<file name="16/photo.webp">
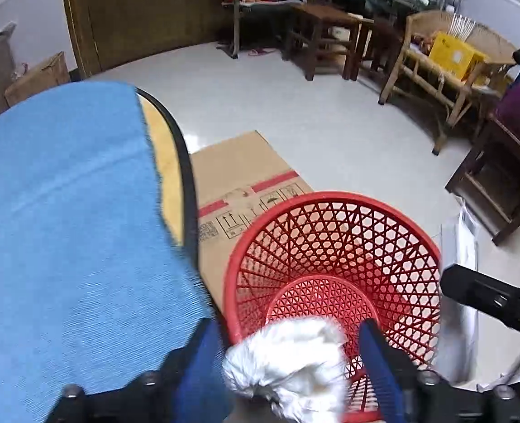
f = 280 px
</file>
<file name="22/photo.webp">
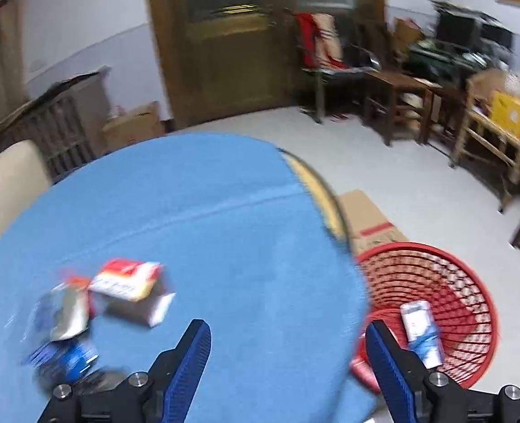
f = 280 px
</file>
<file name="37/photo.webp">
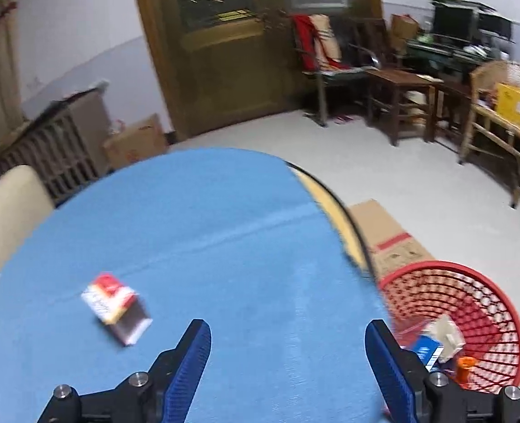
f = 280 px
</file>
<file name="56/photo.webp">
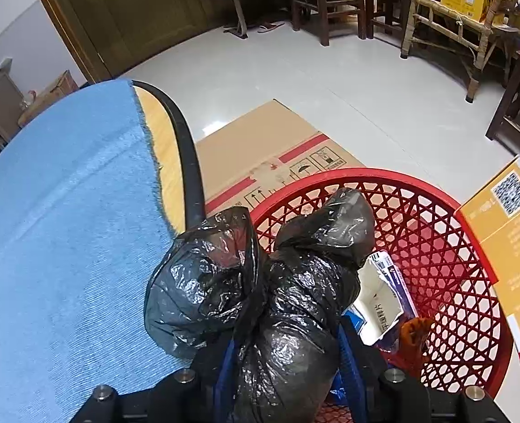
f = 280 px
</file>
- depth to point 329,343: 0.1 metres
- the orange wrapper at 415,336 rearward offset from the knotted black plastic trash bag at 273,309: 0.1 metres
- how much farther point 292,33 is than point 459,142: 0.8 metres
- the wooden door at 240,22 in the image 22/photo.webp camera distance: 2.2 metres
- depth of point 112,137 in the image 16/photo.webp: 0.3 metres
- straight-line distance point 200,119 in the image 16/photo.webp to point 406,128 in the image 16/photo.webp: 1.2 metres
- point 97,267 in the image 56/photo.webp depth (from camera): 0.2 metres
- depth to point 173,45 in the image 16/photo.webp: 2.2 metres
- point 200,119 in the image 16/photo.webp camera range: 1.5 metres
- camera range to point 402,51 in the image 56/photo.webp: 1.4 metres
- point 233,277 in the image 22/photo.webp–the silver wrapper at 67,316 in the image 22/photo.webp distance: 0.2 metres
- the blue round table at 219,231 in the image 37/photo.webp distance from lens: 0.4 metres
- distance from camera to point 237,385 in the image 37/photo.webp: 0.2 metres
